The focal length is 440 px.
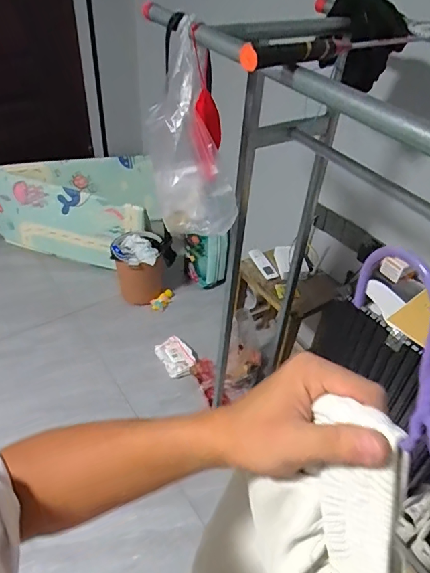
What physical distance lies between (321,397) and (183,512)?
1373 mm

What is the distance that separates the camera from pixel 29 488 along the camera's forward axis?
1.171ft

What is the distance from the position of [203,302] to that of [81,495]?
6.210ft

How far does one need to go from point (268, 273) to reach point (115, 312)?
828 mm

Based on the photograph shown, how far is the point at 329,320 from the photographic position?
166.4cm

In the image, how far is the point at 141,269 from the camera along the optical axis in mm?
2115

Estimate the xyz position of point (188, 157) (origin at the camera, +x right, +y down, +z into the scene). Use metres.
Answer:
(-0.055, -0.266, 0.916)

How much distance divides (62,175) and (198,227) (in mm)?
1892

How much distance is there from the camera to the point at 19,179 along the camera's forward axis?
2498mm

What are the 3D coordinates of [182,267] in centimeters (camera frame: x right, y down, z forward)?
(-19.9, -11.7, 271.5)

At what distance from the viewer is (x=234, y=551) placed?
47.9 centimetres

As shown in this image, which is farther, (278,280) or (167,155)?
(278,280)

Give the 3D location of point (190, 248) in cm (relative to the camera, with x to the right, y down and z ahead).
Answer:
(-12.8, -20.2, 233.1)

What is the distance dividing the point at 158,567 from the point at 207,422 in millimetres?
1305

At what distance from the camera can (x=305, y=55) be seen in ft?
2.051

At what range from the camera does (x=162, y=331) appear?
6.920 feet

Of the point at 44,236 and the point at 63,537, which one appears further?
the point at 44,236

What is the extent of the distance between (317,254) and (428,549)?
3.421 ft

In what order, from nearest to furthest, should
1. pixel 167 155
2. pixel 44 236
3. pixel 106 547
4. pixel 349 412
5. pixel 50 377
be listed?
pixel 349 412 → pixel 167 155 → pixel 106 547 → pixel 50 377 → pixel 44 236

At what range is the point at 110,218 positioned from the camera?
222.8 cm

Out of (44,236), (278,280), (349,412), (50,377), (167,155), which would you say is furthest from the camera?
(44,236)

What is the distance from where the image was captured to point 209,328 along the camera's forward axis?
207.3 cm

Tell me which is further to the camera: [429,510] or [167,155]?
[429,510]
